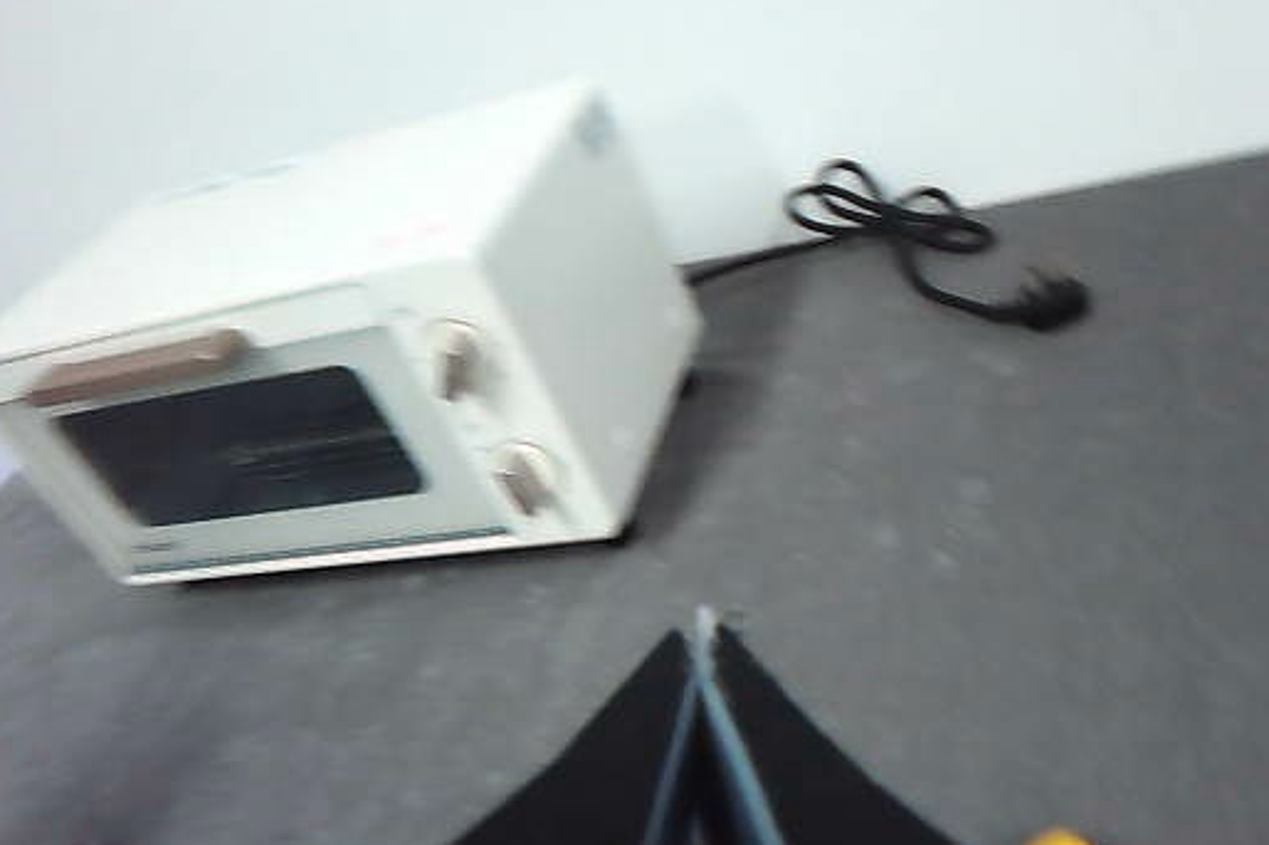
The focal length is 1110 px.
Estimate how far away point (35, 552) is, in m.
0.87
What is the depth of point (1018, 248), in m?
0.74
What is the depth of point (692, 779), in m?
0.11
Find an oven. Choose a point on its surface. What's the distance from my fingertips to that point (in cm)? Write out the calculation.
Where the fingertips would meet: at (702, 655), depth ≈ 13.4 cm
Oven: at (341, 347), depth ≈ 54.9 cm
Forward = object depth - fingertip depth = 54.9 - 13.4 = 41.5 cm
Right of the fingertips ≈ -17.8 cm
Down from the fingertips ≈ -7.2 cm
Total distance = √(forward² + right² + down²) = √(41.5² + (-17.8)² + (-7.2)²) = 45.7 cm
